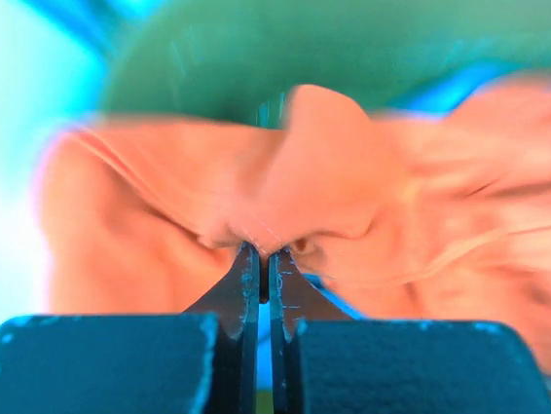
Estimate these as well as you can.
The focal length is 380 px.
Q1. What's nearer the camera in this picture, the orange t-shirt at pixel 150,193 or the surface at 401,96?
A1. The orange t-shirt at pixel 150,193.

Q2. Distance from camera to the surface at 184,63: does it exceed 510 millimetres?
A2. No.

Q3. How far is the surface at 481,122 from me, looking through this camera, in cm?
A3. Approx. 21.6 centimetres.

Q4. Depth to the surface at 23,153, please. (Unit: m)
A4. Approx. 0.185 metres.

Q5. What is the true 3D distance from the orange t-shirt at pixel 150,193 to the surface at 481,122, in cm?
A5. Approx. 18.7 centimetres.

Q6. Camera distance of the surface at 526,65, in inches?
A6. Approx. 8.8 inches.

